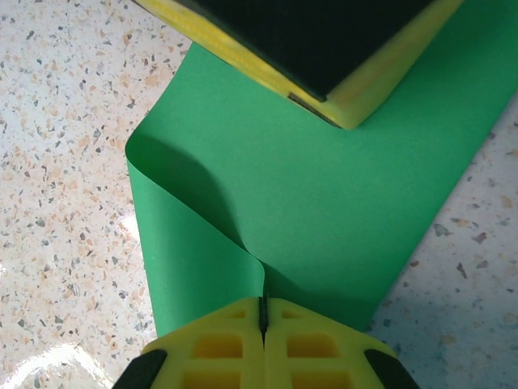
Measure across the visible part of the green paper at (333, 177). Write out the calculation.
Physical span ≈ 10.4 cm
Edge pixels: (136, 210), (474, 154)
Span in the image = √((474 − 136)² + (210 − 154)²) = 343 px
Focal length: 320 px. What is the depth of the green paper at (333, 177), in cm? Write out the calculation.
Depth = focal length × physical span / span in the image = 320 × 10.4 / 343 = 9.7 cm
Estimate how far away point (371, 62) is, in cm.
5.6
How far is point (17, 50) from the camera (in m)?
0.130
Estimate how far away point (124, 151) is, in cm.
11.5
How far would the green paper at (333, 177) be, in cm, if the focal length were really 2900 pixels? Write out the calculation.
Depth = focal length × physical span / span in the image = 2900 × 10.4 / 343 = 87.9 cm
